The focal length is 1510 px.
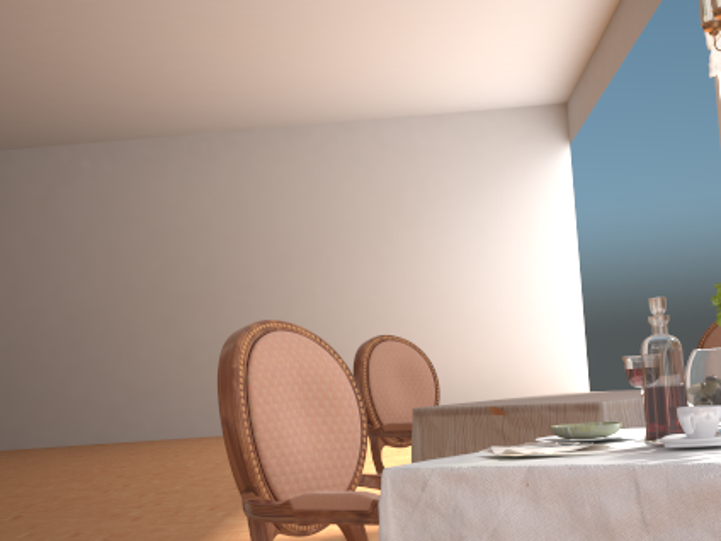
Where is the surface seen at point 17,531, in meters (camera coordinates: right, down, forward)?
(-1.98, 1.51, 8.62)

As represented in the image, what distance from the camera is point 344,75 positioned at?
16.7m

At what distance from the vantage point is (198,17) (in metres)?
13.4

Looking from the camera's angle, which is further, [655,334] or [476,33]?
[476,33]

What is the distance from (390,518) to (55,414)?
18.1 metres

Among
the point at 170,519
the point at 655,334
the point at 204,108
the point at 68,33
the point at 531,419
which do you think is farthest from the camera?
the point at 204,108

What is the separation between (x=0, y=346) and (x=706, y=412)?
60.8 ft

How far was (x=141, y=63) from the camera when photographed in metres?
15.2

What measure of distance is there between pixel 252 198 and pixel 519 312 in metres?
3.79

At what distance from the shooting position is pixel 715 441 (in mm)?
2158

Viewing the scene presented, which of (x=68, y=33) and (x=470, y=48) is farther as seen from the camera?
(x=470, y=48)

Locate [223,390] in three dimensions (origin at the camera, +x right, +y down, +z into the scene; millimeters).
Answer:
(-250, 219, 2740)

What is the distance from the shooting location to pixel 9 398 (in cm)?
1987

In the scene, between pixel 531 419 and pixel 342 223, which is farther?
pixel 342 223

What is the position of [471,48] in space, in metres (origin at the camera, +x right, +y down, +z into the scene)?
(1.15, -2.30, 15.74)

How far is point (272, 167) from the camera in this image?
65.2 feet

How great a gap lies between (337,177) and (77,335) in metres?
4.04

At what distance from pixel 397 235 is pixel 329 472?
1690cm

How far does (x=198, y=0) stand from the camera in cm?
1282

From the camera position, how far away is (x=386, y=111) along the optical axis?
19.3 m

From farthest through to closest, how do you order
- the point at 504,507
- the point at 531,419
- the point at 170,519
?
the point at 170,519, the point at 531,419, the point at 504,507

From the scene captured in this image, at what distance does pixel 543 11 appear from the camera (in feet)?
46.8

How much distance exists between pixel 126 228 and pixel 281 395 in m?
17.4
